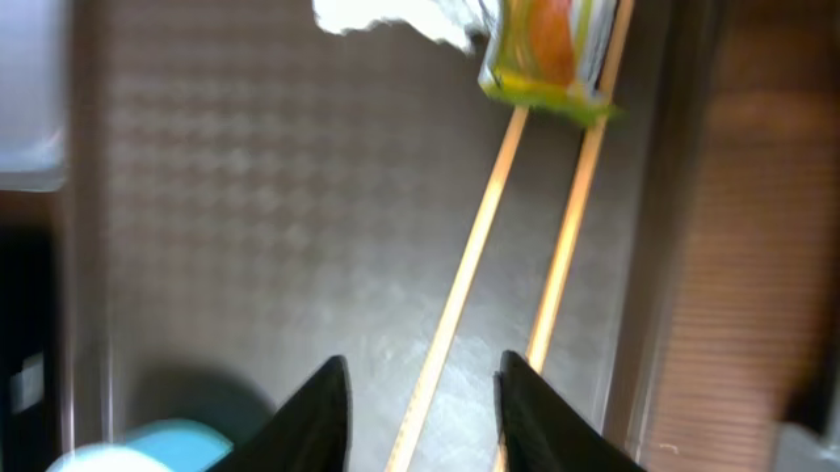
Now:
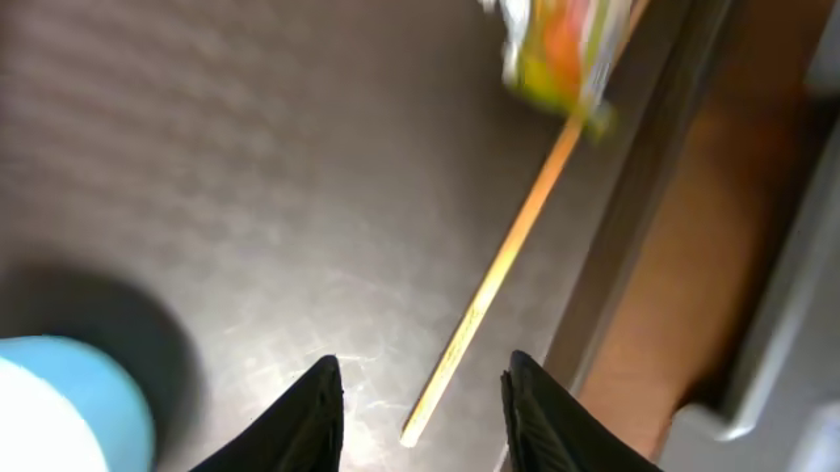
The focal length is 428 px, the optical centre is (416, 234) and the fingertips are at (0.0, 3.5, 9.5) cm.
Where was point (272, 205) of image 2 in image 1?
[319, 284]
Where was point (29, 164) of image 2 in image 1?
[136, 292]
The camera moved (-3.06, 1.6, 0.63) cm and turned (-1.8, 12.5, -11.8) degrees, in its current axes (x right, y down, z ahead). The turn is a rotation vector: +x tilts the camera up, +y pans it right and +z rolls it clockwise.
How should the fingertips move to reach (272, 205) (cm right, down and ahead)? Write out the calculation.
In image 1: (319, 284)
Lens distortion: small
With the camera's turn undone = (319, 284) rotated by (1.8, -12.5, 11.8) degrees = (207, 241)
Shift in x = 207 - 272 = -65 px
Pixels from centre = 207 - 416 = -209 px
Depth = (focal length * move right - pixels from centre * move ahead) / shift = (428 * (-3.06) - (-209) * 0.63) / (-65) = (-1309.68 - (-131.67)) / (-65) = -1178.01 / (-65) = 18.1 cm
Right of the camera = (x - centre x) * depth / focal length = (272 - 416) * 18.1 / 428 = -6.1 cm
Down from the camera = (y - centre y) * depth / focal length = (205 - 234) * 18.1 / 428 = -1.2 cm
Offset = (right, down, depth) - fingertips = (-6.1, -1.2, 18.1) - (0.0, 3.5, 9.5) = (-6.1, -4.7, 8.6) cm
Between the fingers? no
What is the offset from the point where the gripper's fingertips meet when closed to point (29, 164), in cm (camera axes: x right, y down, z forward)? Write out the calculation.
In image 1: (136, 292)
Lens distortion: small
With the camera's turn undone = (136, 292) rotated by (1.8, -12.5, 11.8) degrees = (-27, 208)
Shift in x = -27 - 29 = -56 px
Pixels from centre = -27 - 416 = -443 px
Depth = (focal length * move right - pixels from centre * move ahead) / shift = (428 * (-3.06) - (-443) * 0.63) / (-56) = (-1309.68 - (-279.09)) / (-56) = -1030.59 / (-56) = 18.4 cm
Right of the camera ≈ -16.9 cm
Down from the camera ≈ -3.0 cm
Offset = (right, down, depth) - fingertips = (-16.9, -3.0, 18.4) - (0.0, 3.5, 9.5) = (-16.9, -6.5, 8.9) cm
Between the fingers? no
